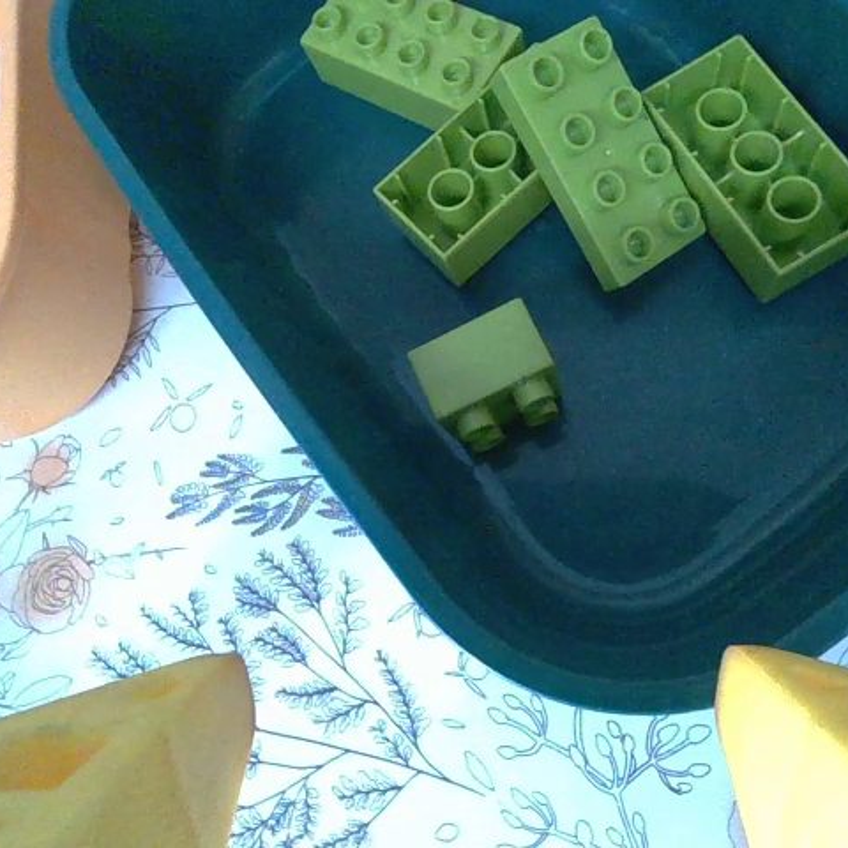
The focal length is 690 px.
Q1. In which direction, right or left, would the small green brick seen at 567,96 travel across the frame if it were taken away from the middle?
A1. right

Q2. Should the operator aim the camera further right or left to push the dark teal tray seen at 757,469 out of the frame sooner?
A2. left

